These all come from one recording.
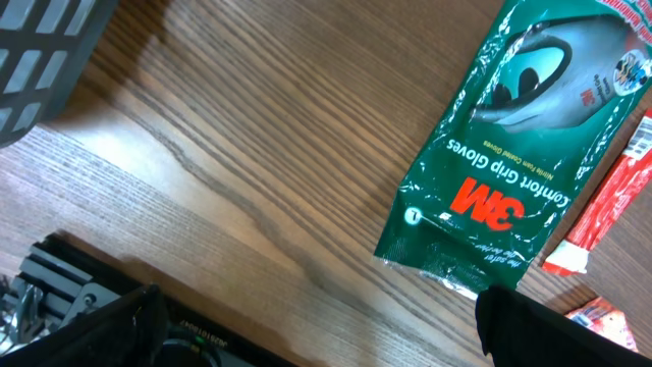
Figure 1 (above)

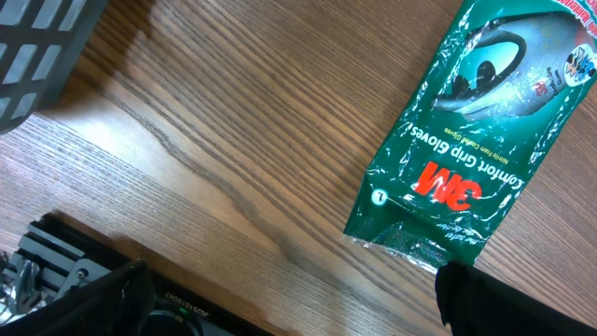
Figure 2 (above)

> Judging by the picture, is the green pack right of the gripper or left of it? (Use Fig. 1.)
right
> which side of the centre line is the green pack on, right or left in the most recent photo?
right
